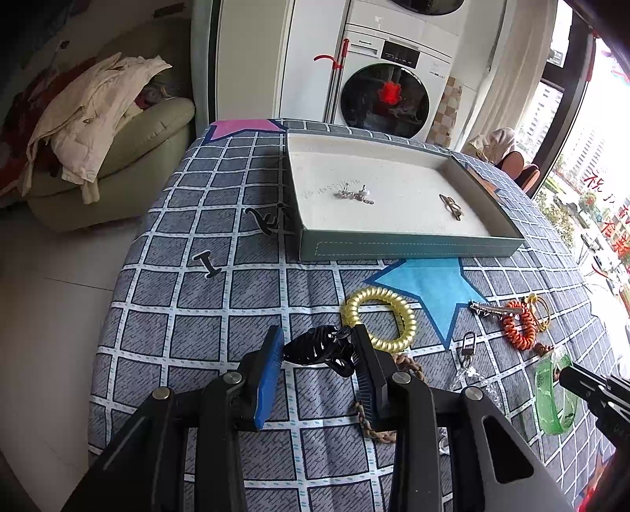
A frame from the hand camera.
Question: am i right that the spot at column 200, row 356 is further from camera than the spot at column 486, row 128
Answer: no

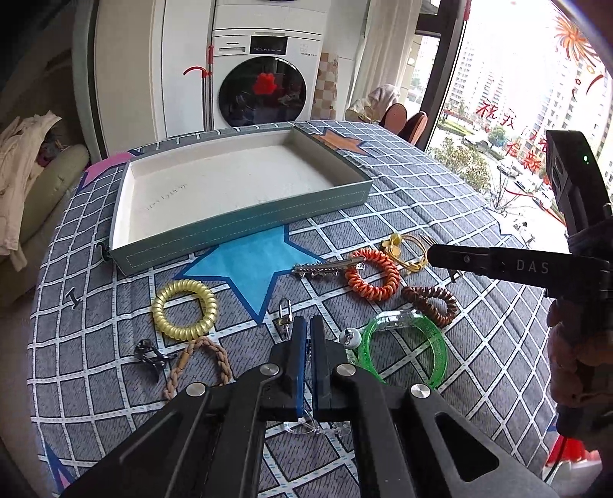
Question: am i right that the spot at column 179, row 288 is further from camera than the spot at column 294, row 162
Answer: no

